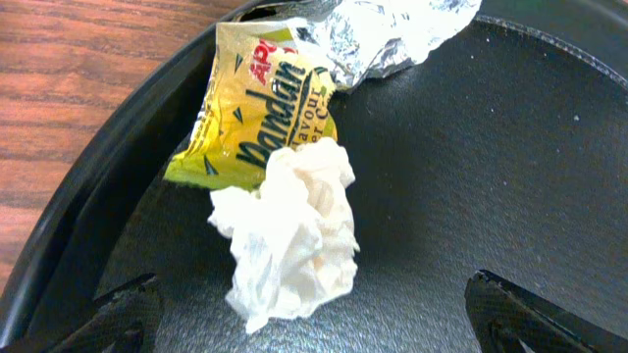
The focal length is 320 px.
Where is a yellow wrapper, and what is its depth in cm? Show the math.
Location: (265, 114)
Endpoints: (205, 97), (320, 138)
Span in the image = √((320 − 205)² + (138 − 97)²) = 122 px
True span ≈ 3.9 cm
Distance = focal length × true span ÷ span in the image = 320 × 3.9 ÷ 122 = 10.2 cm
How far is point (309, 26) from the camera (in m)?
0.109
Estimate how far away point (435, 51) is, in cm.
15.1
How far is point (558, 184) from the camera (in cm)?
15.8
